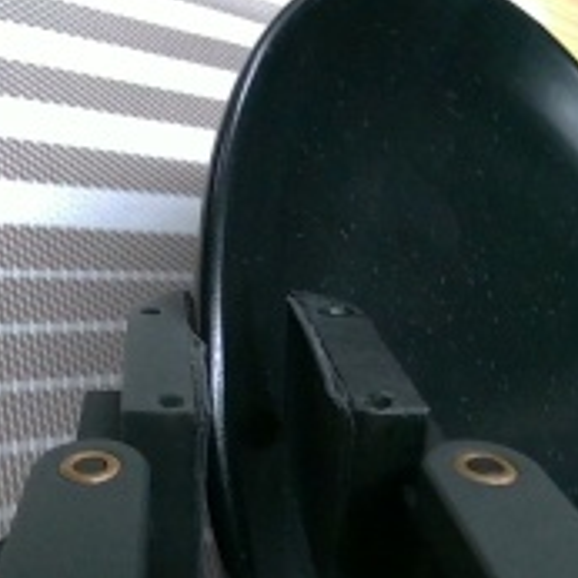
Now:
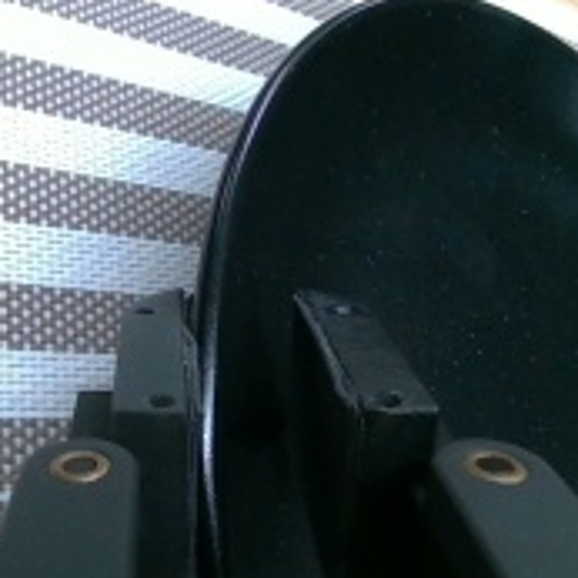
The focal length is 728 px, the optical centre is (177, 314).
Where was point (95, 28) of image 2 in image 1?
out of view
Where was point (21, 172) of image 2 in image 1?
out of view
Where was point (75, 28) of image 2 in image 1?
out of view
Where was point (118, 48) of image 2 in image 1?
out of view
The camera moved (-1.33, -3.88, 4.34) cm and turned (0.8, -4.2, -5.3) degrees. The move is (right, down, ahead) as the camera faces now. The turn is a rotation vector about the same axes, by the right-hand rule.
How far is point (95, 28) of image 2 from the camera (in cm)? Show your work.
In image 1: out of view, so can't triangulate
Estimated depth ≈ 14.5 cm
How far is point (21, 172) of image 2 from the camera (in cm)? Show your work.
In image 1: out of view, so can't triangulate
Estimated depth ≈ 12.8 cm
